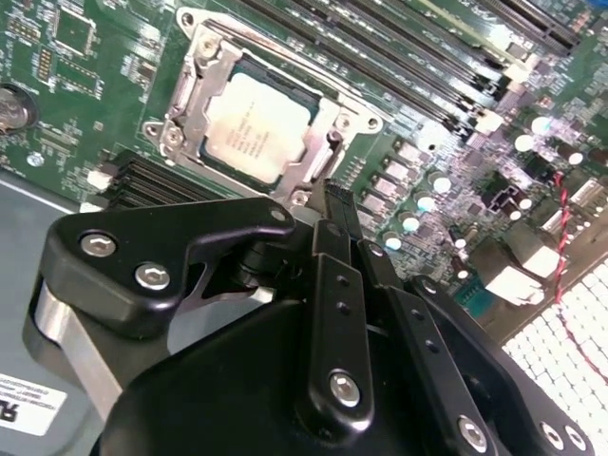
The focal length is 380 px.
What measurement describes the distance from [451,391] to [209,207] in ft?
0.23

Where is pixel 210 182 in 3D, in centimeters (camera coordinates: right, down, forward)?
(-4.9, -2.2, 20.1)

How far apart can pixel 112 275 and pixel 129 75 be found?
14.2cm

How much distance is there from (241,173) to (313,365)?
14.2 centimetres

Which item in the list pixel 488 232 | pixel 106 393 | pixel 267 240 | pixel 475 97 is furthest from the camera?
pixel 488 232

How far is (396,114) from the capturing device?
6.96 inches

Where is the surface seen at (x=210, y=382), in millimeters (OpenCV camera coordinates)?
(-15, 26, 61)

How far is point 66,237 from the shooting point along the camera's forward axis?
7.0 cm

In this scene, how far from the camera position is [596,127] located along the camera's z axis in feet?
0.57

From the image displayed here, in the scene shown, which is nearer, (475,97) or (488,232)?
(475,97)

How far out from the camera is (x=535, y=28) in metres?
0.15

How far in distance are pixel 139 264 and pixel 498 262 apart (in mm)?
178

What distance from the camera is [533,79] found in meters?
0.17

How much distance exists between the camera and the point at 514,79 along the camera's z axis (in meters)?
0.15

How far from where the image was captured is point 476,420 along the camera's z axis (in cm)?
6.8

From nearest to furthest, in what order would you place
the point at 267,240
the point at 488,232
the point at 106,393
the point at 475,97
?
the point at 106,393 → the point at 267,240 → the point at 475,97 → the point at 488,232

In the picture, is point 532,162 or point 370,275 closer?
point 370,275

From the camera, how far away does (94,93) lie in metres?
0.18

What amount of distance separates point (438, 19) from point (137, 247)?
0.491ft

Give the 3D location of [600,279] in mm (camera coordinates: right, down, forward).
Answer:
(134, 25, 167)

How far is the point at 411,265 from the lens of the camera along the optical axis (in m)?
0.22

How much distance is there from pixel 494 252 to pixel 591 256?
0.04 meters

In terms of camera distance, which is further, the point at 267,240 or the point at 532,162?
the point at 532,162
